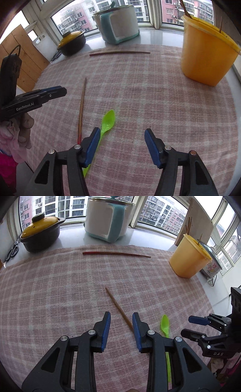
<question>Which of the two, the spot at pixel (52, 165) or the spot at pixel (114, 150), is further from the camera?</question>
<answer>The spot at pixel (114, 150)</answer>
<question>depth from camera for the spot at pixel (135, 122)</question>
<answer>Approx. 16.6 centimetres</answer>
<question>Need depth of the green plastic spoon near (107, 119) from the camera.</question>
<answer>Approx. 17.4 centimetres</answer>
